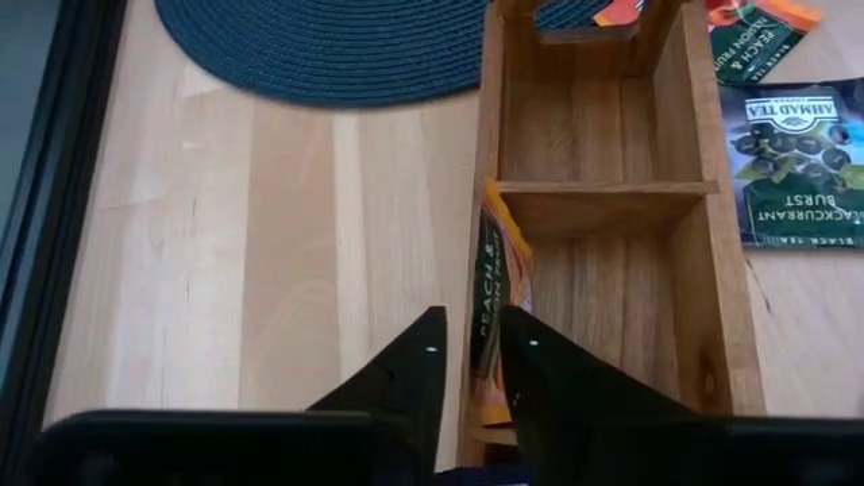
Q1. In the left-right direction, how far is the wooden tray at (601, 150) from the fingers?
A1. 61 millimetres to the right

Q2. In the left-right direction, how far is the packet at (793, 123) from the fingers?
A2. 136 millimetres to the right

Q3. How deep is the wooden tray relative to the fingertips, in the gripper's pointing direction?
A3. 96 millimetres

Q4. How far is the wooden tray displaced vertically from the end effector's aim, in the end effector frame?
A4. 30 millimetres up

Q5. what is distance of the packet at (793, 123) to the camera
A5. 178 millimetres

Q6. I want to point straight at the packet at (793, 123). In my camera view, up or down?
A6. up

